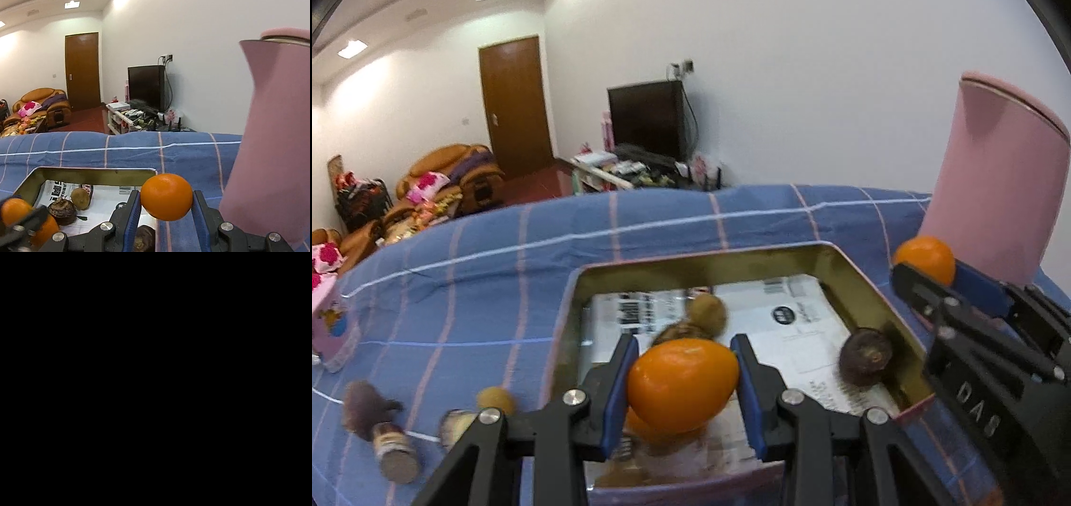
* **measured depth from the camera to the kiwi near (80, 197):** 7.4 inches.
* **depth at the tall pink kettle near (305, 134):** 2.9 inches.
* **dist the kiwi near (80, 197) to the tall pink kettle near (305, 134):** 9.6 inches.
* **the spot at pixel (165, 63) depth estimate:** 61.4 inches.
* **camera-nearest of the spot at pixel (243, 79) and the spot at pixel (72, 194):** The spot at pixel (72, 194).
